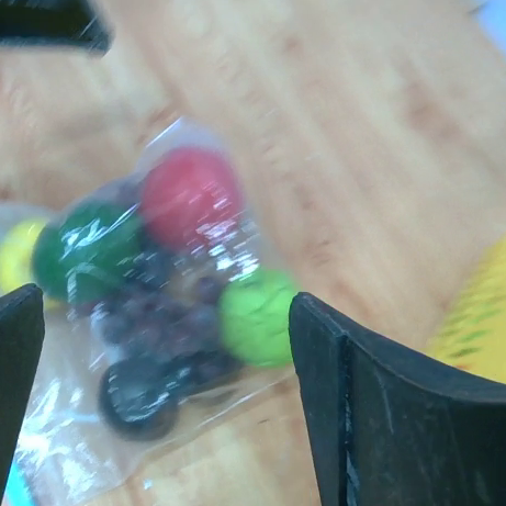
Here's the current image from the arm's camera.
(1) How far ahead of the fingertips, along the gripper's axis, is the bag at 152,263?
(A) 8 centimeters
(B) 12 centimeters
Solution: (B)
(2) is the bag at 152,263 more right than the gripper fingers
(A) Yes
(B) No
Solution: (B)
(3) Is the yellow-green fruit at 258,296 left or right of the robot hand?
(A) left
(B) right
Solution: (B)
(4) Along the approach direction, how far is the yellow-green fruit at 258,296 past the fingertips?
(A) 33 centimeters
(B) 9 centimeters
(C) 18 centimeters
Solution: (B)
